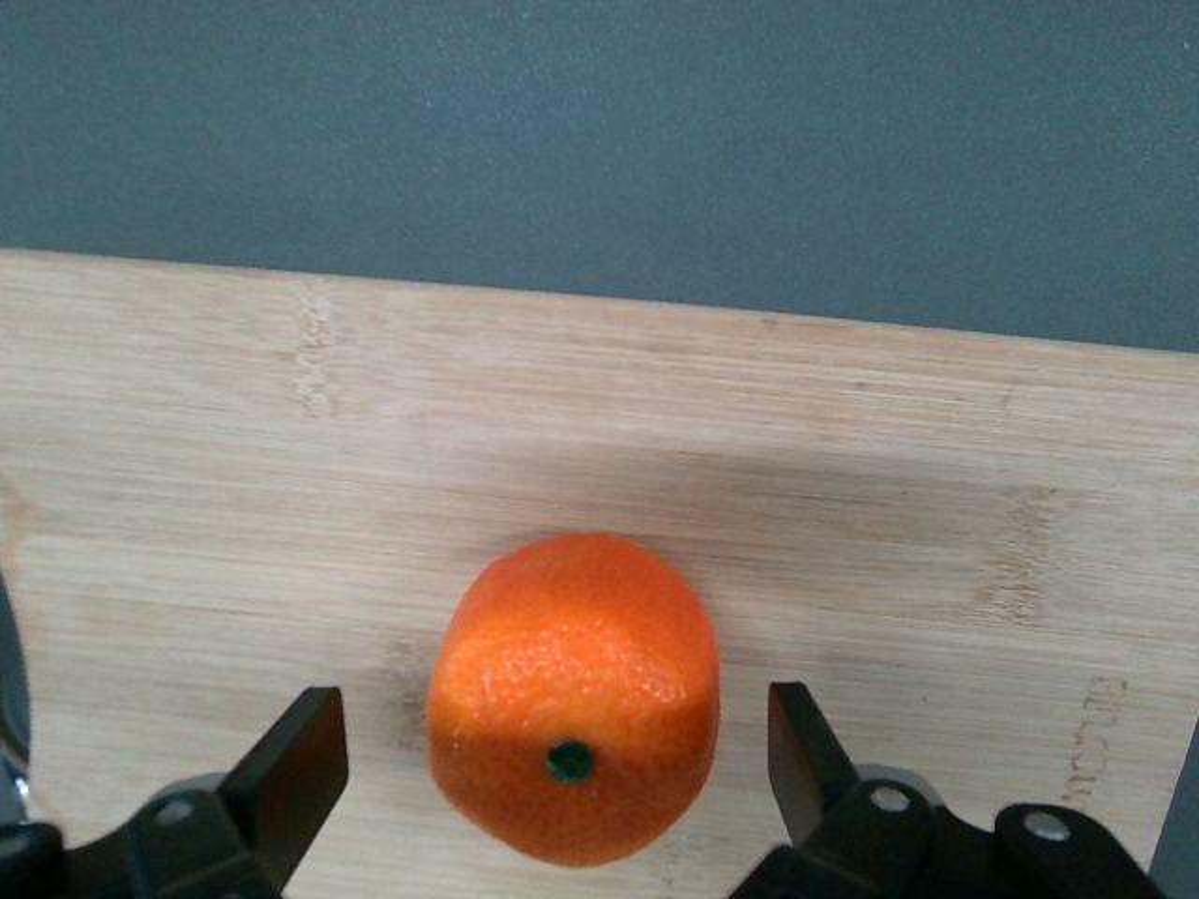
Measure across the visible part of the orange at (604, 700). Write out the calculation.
Actual size: about 6.2 cm
Endpoints: (426, 700), (720, 700)
Size in pixels = 720 - 426 = 294 px
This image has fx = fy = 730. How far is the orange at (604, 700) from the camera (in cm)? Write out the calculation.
Distance = focal length * actual size / size in pixels = 730 * 6.2 / 294 = 15.4 cm
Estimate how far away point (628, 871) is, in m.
0.212
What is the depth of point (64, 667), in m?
0.206
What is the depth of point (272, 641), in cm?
20.0
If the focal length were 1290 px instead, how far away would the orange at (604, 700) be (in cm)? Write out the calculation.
Distance = focal length * actual size / size in pixels = 1290 * 6.2 / 294 = 27.2 cm
